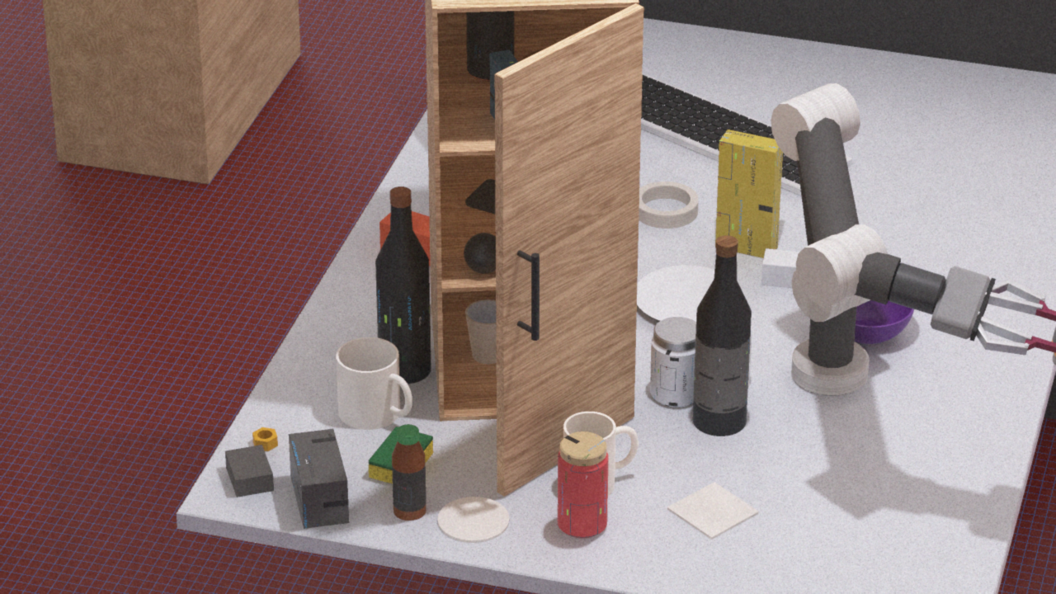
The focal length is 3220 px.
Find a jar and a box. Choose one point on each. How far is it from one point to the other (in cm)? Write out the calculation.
Jar: at (582, 484), depth ≈ 426.8 cm
Box: at (749, 191), depth ≈ 485.1 cm
Offset across the image ≈ 48.4 cm
Depth offset = 485.1 - 426.8 = 58.3 cm
Straight-line distance = √(offset across the image² + depth offset²) = √(48.4² + 58.3²) = 75.8 cm
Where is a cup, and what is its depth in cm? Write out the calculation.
Location: (483, 330)
Edges: (480, 300), (481, 362)
Span in the image = √((481 - 480)² + (362 - 300)²) = 62 px
Real span ≈ 9.0 cm
Distance from the camera = focal length × real span / span in the image = 3220 × 9.0 / 62 = 467.4 cm
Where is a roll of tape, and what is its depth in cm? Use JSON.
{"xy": [667, 216], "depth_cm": 496.4}
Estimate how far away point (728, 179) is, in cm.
485.4
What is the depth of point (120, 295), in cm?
608.4
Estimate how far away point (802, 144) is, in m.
4.40
